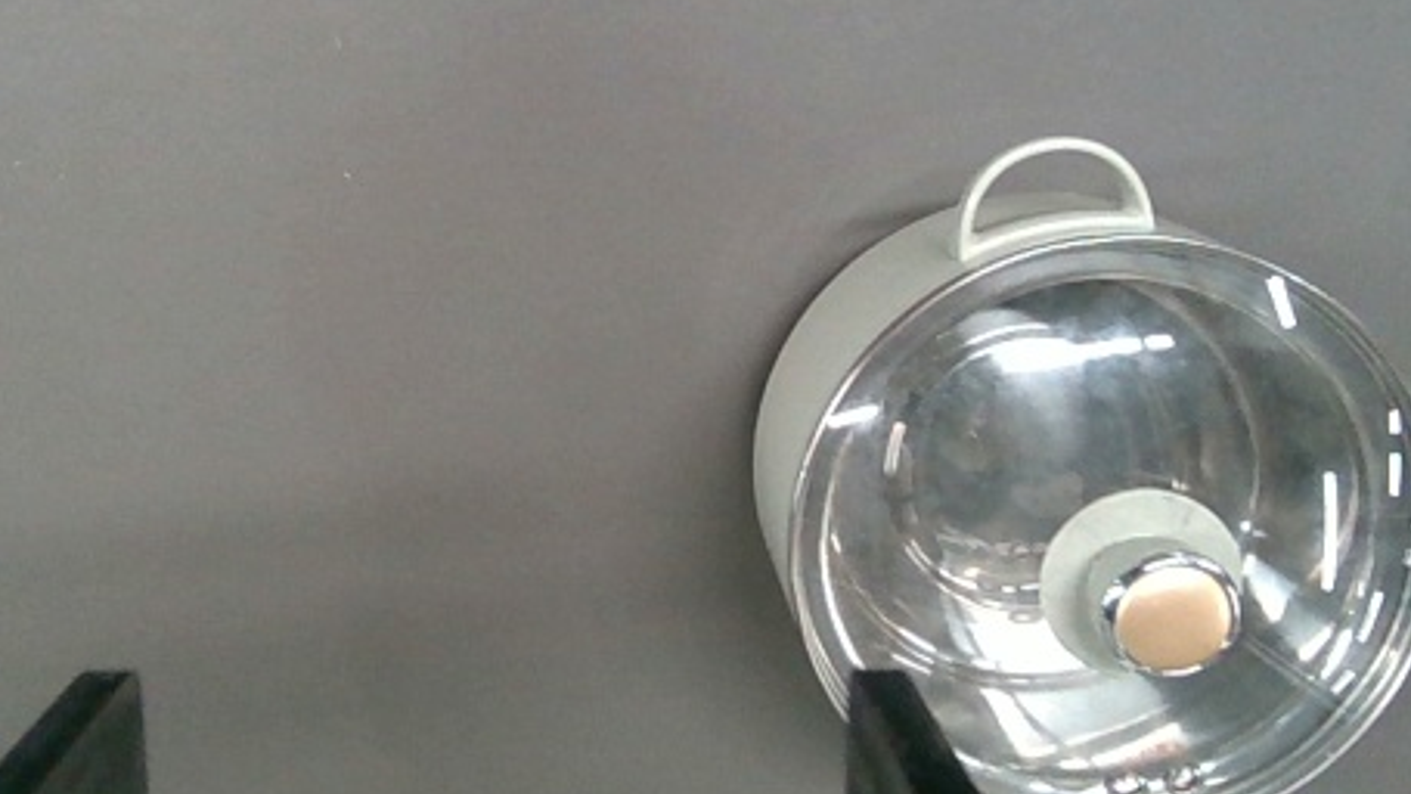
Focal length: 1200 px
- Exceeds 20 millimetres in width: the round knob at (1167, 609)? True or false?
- true
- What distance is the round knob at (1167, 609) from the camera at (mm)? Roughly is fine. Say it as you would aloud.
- three hundred ninety-two millimetres
